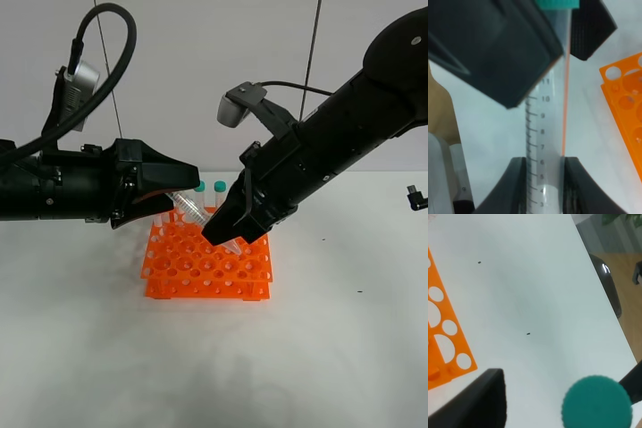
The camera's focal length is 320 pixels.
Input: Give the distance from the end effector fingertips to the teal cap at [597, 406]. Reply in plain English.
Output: The teal cap at [597, 406] is 0.026 m away.
